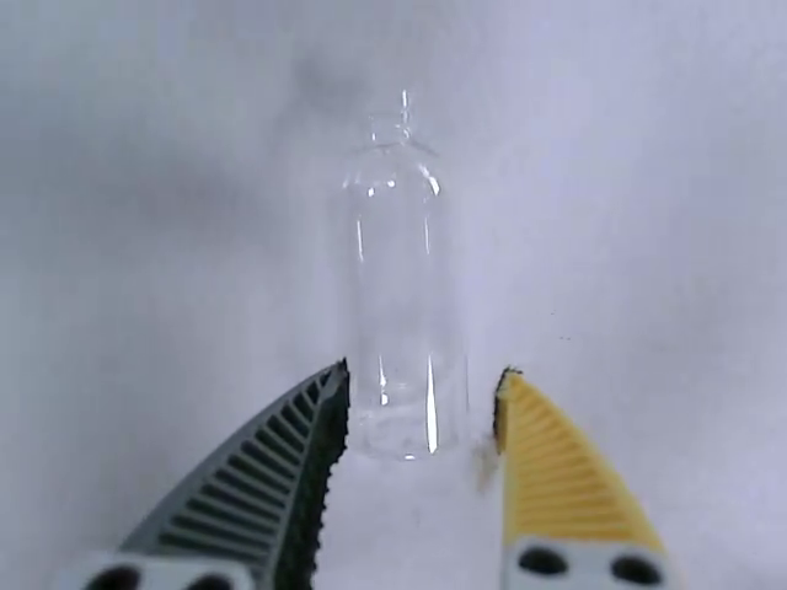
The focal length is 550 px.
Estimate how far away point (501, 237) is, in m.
0.204
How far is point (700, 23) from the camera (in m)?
0.207
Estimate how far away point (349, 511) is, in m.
0.205
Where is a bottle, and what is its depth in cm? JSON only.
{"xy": [408, 368], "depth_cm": 20.4}
